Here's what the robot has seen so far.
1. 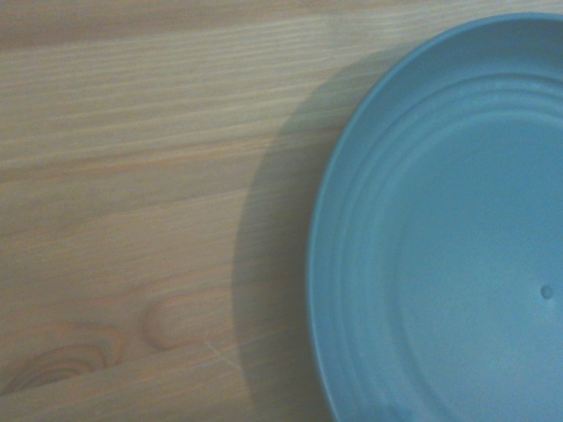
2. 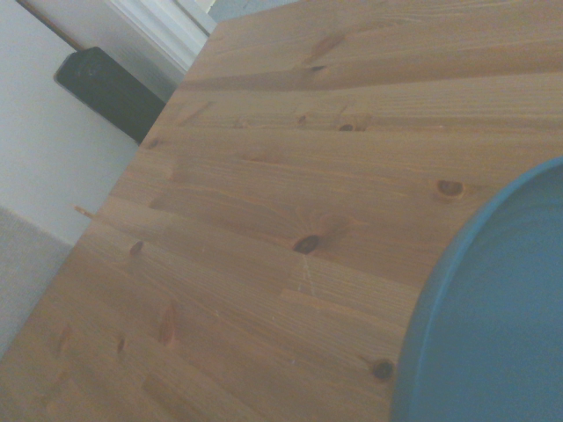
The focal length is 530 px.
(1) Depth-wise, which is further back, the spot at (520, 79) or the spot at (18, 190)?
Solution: The spot at (18, 190).
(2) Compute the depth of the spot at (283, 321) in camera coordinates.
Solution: 18.5 in.
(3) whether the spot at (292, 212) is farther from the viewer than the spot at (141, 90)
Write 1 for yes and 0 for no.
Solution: 0
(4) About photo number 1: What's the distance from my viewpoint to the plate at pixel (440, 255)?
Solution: 7.5 in.
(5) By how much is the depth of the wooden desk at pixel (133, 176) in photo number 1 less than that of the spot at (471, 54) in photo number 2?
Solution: 12.5 in.
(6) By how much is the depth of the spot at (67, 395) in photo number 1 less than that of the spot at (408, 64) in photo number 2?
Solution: 15.3 in.
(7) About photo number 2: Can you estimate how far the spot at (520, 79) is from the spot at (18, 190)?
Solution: 97.3 in.
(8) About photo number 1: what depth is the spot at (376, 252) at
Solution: 7.2 in.
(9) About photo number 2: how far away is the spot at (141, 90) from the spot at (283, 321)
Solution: 97.6 in.
